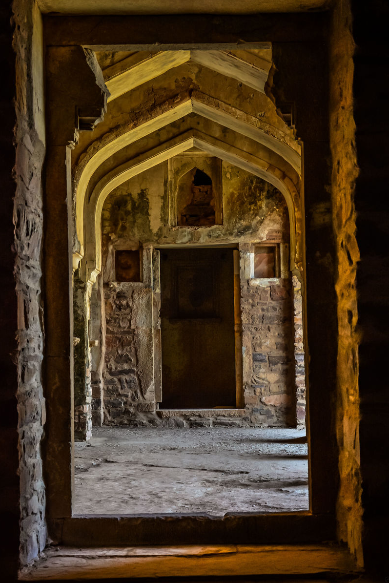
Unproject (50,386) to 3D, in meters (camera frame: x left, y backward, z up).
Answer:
(0.74, -3.07, -0.49)

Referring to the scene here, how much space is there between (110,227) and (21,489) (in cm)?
667

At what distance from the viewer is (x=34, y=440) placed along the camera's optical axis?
2.87 m

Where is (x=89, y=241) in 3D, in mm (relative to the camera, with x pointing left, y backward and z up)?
(1400, -7935, 668)

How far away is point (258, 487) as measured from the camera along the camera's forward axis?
4.92 metres

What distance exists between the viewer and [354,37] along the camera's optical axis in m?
2.73

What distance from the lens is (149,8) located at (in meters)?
3.09

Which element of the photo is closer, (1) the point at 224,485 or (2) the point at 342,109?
(2) the point at 342,109

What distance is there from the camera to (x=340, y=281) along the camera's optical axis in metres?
3.03

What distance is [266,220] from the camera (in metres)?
8.98

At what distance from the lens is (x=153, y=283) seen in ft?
30.1

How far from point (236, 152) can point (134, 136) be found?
1.32 m

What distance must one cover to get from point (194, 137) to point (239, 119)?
1.21 m

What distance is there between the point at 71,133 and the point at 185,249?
8.20 metres

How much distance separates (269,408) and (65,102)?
259 inches

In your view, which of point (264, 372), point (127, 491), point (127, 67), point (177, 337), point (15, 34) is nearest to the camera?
point (15, 34)

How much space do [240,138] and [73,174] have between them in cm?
220

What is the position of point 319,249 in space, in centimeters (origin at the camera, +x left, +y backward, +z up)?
(-66, -315, 22)

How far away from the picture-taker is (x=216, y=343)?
1136 centimetres

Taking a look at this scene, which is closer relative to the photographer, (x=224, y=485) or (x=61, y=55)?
(x=61, y=55)

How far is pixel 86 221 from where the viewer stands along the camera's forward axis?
7857 mm

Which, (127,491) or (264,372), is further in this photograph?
(264,372)

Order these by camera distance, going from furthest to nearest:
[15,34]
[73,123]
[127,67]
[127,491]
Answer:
[127,67] > [127,491] > [73,123] > [15,34]
